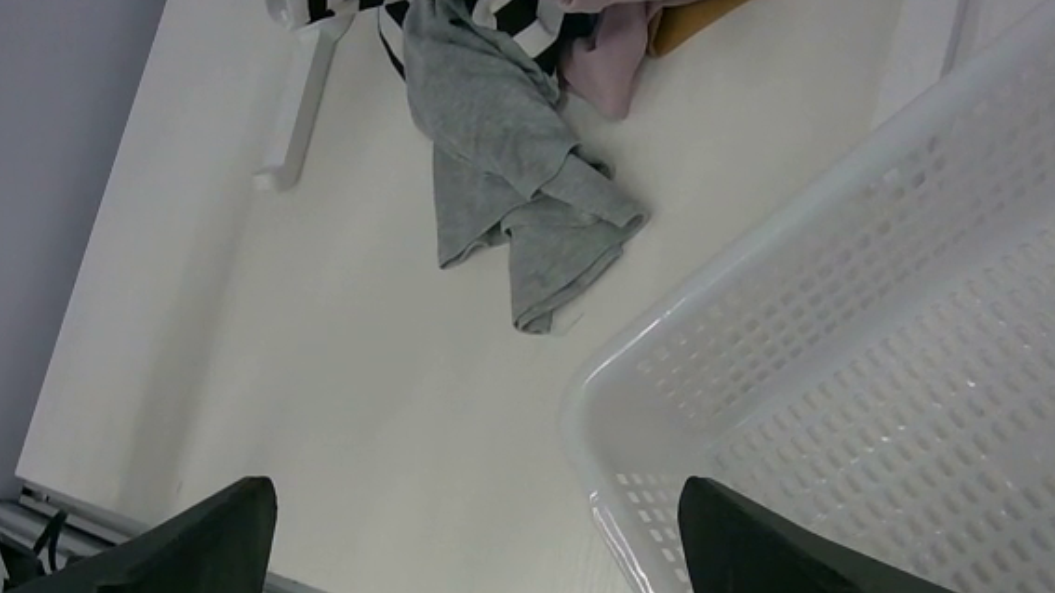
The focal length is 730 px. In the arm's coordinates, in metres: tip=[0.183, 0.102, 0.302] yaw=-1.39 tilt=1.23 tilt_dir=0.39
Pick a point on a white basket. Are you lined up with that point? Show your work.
White basket: pixel (849, 348)
Spot straight below the gripper: (759, 567)
Error right in the picture ≈ 0.061 m
Error up in the picture ≈ 0.110 m
Picture right, in the arm's axes = (cos(yaw), sin(yaw)) = (cos(-1.39), sin(-1.39)) = (0.180, -0.984)
Picture up, in the arm's axes = (-sin(yaw), cos(yaw)) = (0.984, 0.180)
Move = error right × picture right + error up × picture up = 0.061 × (0.180, -0.984) + 0.110 × (0.984, 0.180) = (0.119, -0.040) m
Target = tip + move = (0.183, 0.102) + (0.119, -0.040) = (0.302, 0.062) m
Distance to move = √(0.119² + (-0.040)²) = 0.126 m
Lined up (within 0.02 m)? 0.126 ≥ 0.02, so no
